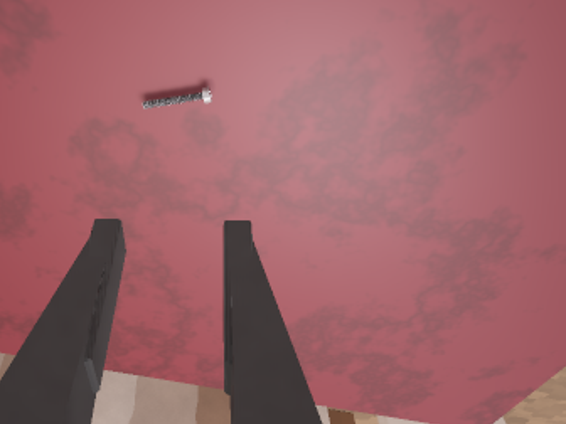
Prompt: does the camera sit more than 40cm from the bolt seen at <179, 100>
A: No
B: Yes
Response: A: No

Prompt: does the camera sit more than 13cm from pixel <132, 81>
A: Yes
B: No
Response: A: Yes

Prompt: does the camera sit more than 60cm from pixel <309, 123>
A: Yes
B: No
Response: B: No

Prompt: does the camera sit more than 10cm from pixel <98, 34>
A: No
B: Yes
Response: B: Yes

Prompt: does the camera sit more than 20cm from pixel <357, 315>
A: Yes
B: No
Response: A: Yes

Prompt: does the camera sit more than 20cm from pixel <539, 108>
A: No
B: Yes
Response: B: Yes

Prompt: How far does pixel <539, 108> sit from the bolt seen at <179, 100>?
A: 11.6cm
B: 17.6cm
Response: B: 17.6cm

